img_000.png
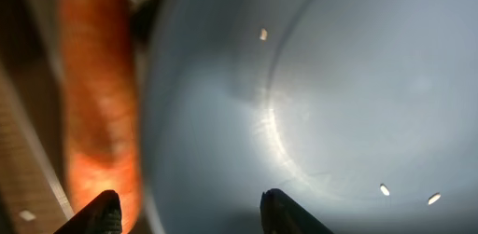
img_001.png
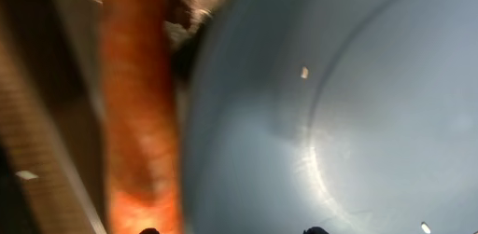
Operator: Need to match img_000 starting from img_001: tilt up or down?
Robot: down
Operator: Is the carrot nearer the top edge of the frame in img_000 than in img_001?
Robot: yes
